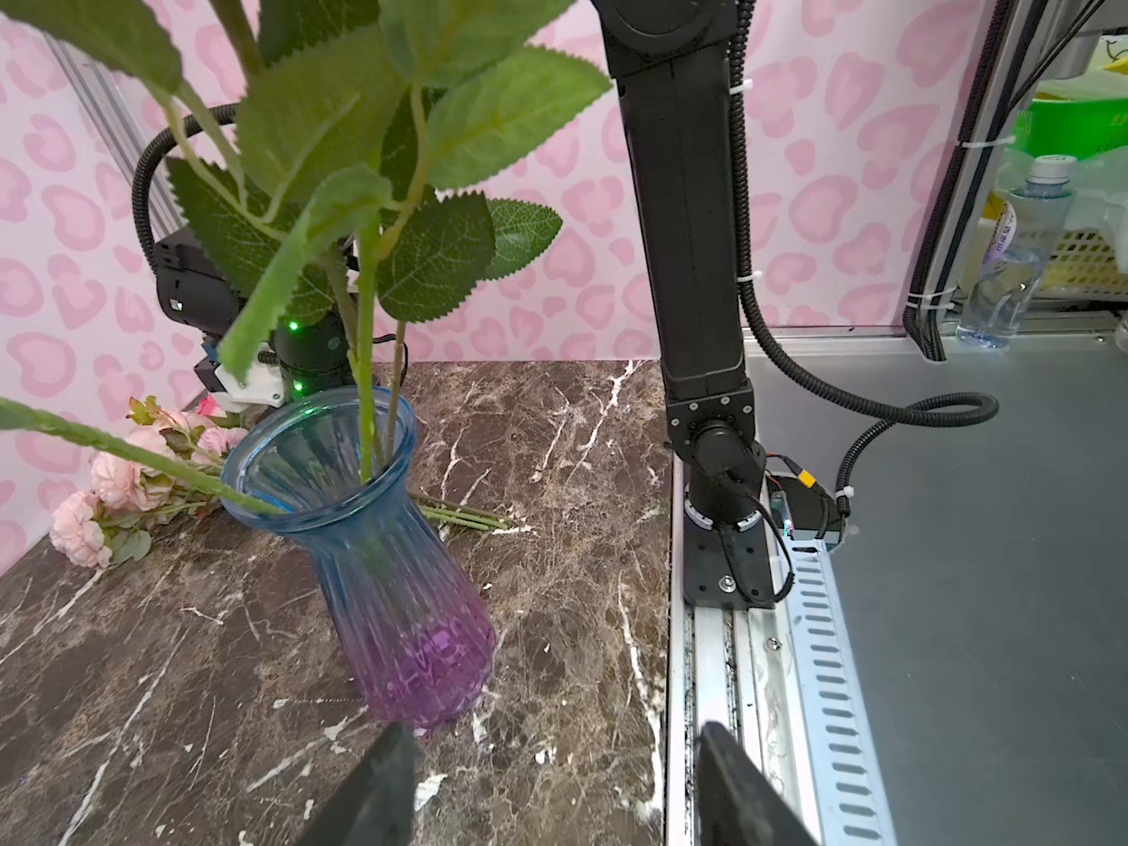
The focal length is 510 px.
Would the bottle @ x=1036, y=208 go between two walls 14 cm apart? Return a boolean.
True
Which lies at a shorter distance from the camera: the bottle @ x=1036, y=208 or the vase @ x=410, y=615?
The vase is nearer.
